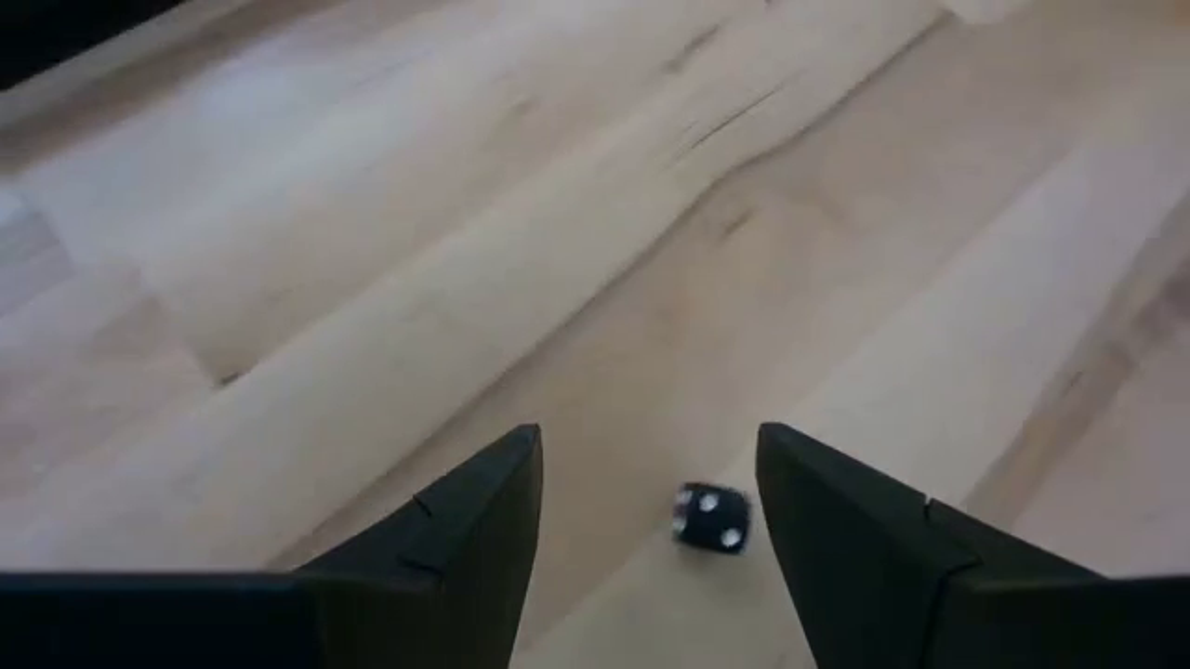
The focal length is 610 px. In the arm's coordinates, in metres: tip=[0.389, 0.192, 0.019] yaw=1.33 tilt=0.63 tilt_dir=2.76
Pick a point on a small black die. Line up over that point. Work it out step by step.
Small black die: at (713, 510)
Where the gripper would land: (629, 460)
Offset right in the picture ≈ 0.016 m
Offset up in the picture ≈ -0.011 m
Picture right, in the arm's axes = (cos(yaw), sin(yaw)) = (cos(1.33), sin(1.33)) = (0.238, 0.971)
Picture up, in the arm's axes = (-sin(yaw), cos(yaw)) = (-0.971, 0.238)
Move = offset right × picture right + offset up × picture up = 0.016 × (0.238, 0.971) + (-0.011) × (-0.971, 0.238) = (0.014, 0.013) m
Target = tip + move = (0.389, 0.192) + (0.014, 0.013) = (0.403, 0.205) m
Distance to move = √(0.014² + 0.013²) = 0.019 m
Lined up before moving (within 0.02 m)? 0.019 < 0.02, so yes
